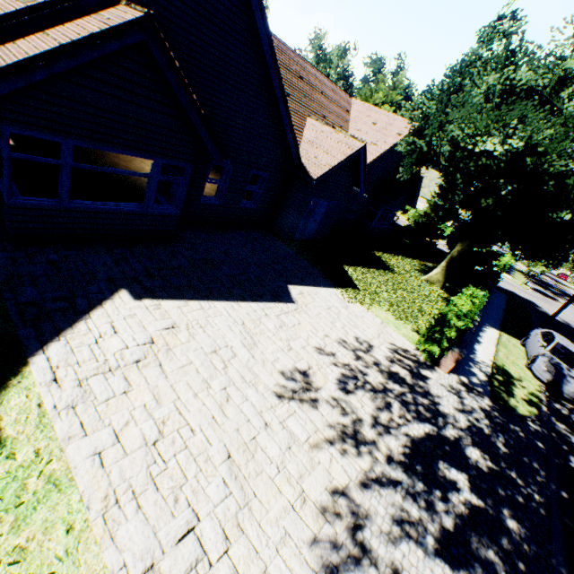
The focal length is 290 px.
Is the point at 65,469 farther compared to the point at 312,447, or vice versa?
the point at 312,447

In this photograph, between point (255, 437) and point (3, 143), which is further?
point (3, 143)

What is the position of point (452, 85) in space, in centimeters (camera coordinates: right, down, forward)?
(803, -977, 1392)

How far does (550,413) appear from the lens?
1066cm

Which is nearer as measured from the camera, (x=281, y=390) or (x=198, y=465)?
(x=198, y=465)

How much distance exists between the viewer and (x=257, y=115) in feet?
34.3

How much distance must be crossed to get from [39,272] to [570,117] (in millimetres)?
19492

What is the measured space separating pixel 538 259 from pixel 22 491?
22451 millimetres

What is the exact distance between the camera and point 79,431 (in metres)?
4.18

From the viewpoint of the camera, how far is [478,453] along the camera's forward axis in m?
7.18

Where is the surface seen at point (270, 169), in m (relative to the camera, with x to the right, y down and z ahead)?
(-0.72, -5.10, 12.52)

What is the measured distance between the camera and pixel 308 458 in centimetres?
529

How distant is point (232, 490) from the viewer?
4.37m

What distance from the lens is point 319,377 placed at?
720 centimetres

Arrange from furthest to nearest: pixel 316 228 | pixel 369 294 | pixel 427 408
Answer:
pixel 316 228
pixel 369 294
pixel 427 408

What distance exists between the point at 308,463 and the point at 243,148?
10.4m

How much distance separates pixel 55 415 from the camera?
13.9 ft

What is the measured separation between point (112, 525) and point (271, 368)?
3.83 meters

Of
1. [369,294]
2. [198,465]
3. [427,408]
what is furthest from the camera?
[369,294]

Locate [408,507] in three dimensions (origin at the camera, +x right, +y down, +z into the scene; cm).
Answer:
(224, 405, 528)

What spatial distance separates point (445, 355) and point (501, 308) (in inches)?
591

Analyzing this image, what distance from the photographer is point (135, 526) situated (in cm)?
361

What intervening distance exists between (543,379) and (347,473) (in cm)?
1191
